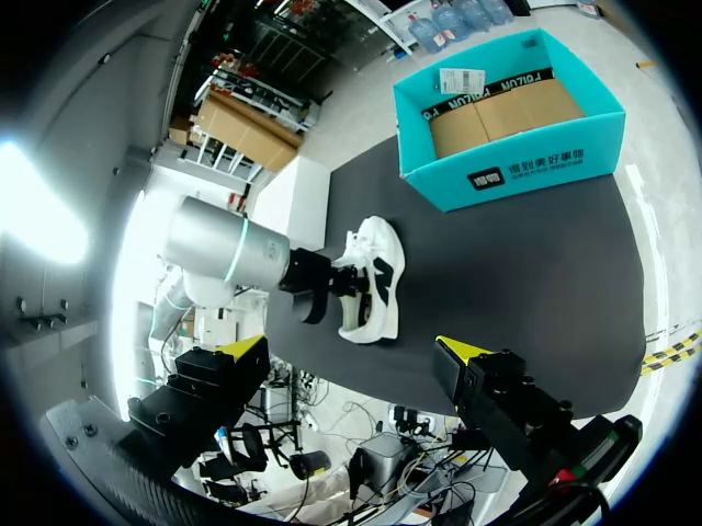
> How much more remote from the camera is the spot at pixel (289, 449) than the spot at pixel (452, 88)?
141.6 cm
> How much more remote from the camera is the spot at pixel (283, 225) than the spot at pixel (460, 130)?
23.9 cm
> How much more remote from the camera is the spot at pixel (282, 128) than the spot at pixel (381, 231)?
256.3 cm
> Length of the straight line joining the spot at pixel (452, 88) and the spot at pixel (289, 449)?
299.7 cm
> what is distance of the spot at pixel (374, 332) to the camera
44.0 cm
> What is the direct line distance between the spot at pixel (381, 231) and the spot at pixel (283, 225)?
32.7 cm
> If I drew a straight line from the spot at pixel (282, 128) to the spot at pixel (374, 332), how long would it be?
357.3 cm
